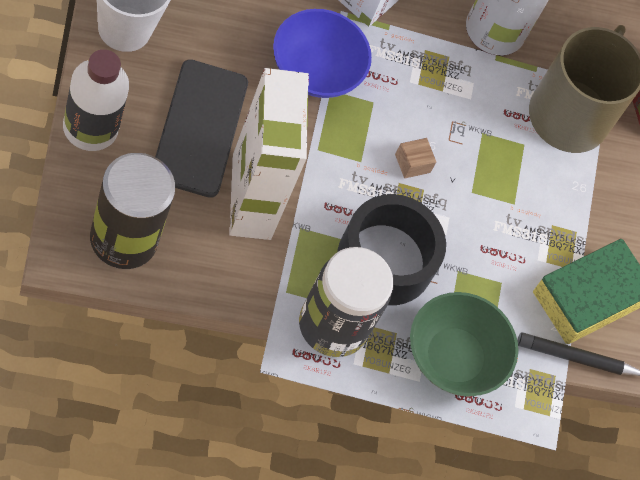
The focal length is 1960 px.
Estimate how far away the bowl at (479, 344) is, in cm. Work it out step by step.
Physical size ≈ 10.3 cm
Edge pixels: (411, 344), (517, 344)
Size in the image = 517 − 411 = 106 px
Distance from the camera = focal length × physical size ÷ size in the image = 1960 × 10.3 ÷ 106 = 190.5 cm
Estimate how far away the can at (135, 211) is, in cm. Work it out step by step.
Physical size ≈ 6.4 cm
Edge pixels: (98, 200), (165, 221)
Size in the image = √((165 − 98)² + (221 − 200)²) = 70 px
Distance from the camera = focal length × physical size ÷ size in the image = 1960 × 6.4 ÷ 70 = 179.2 cm
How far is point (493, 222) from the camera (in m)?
1.98
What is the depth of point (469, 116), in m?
2.03
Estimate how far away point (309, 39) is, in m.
2.02
